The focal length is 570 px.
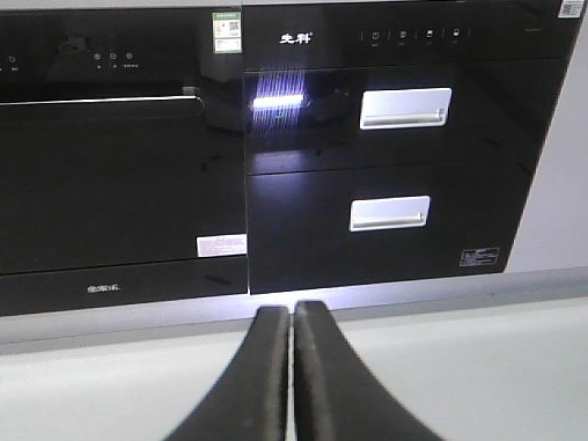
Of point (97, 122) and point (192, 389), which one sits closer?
point (97, 122)

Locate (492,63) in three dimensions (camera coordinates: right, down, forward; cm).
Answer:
(34.9, -27.7, 100.3)

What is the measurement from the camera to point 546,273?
4.487 ft

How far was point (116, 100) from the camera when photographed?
91.1cm

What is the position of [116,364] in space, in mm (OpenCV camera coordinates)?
(-376, 304, 1226)

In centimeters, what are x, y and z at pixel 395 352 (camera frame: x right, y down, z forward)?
(22.2, 29.0, 127.6)

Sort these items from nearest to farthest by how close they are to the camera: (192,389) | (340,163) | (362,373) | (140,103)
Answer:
(362,373)
(140,103)
(340,163)
(192,389)

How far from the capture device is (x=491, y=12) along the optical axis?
3.106ft

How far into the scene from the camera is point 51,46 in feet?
2.83

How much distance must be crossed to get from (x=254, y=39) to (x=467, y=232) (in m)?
0.64

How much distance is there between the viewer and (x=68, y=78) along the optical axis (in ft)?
2.94

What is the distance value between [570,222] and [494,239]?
17.0 cm

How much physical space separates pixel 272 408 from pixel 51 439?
1.16 m

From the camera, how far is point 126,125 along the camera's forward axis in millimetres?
956

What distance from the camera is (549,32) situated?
98.6 cm

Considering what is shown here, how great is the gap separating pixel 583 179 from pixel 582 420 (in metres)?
0.48

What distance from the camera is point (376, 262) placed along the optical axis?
4.120ft

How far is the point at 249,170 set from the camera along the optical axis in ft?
3.46

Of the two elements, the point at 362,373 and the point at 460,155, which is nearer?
the point at 362,373

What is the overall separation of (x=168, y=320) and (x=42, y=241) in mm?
326

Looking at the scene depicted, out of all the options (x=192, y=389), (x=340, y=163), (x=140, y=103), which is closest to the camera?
(x=140, y=103)

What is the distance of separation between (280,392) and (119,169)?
976 mm

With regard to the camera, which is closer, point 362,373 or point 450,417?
point 362,373
